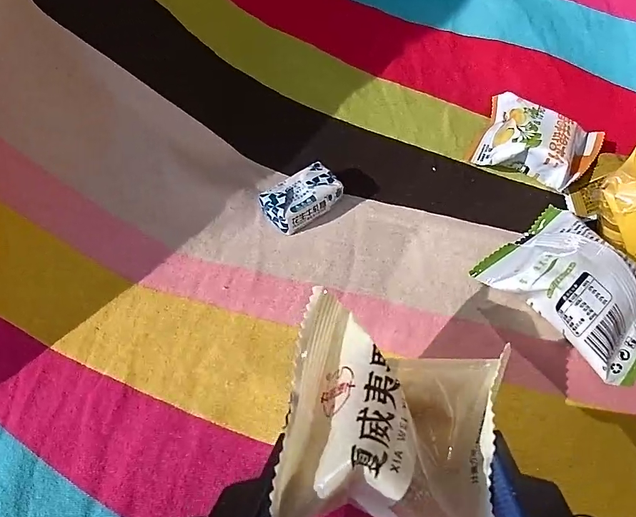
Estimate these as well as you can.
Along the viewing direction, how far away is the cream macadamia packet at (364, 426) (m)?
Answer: 0.093 meters
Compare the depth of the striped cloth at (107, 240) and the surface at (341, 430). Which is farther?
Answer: the striped cloth at (107, 240)
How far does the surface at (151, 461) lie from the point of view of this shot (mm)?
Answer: 128 millimeters
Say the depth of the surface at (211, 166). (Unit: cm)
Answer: 21.7 centimeters
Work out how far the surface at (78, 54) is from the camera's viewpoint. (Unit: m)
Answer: 0.173 meters
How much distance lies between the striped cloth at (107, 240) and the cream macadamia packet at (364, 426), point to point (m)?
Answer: 0.158 meters
